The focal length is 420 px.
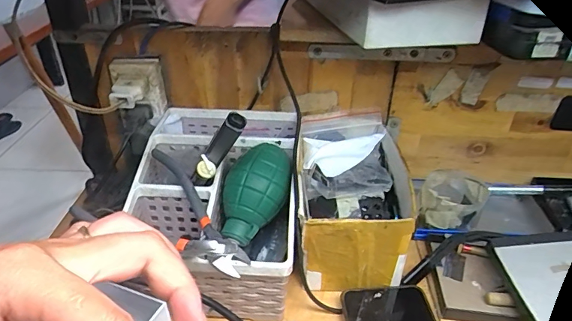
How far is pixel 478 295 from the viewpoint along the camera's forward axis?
0.391m

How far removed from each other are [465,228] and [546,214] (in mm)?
111

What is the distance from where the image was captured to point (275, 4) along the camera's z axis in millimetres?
1012

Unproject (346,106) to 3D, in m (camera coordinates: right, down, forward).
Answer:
(0.069, -0.062, 0.486)

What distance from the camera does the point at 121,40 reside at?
17.57 inches

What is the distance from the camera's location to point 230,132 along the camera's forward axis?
0.332 meters

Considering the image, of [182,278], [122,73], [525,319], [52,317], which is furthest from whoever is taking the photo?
[122,73]

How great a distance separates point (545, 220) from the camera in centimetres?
47.4

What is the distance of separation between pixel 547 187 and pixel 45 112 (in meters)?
2.229

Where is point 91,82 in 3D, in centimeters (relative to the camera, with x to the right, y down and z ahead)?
(-22.1, -8.9, 48.1)

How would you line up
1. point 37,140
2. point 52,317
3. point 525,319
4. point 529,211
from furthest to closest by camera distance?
point 37,140, point 529,211, point 525,319, point 52,317

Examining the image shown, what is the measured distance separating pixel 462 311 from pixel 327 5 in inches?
11.80

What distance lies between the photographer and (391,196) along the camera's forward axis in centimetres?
41.2

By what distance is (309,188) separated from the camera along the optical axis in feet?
1.431

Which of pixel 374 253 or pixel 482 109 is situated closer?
pixel 374 253

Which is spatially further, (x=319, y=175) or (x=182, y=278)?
(x=319, y=175)

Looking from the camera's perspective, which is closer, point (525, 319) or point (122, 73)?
point (525, 319)

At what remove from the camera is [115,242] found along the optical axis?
20.2 centimetres

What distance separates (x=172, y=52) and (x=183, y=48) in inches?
0.66

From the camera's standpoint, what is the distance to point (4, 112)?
6.674ft

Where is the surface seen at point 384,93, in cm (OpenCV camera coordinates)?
(11.2, -7.6, 48.0)

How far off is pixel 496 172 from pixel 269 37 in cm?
31.2

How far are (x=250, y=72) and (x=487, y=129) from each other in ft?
0.896
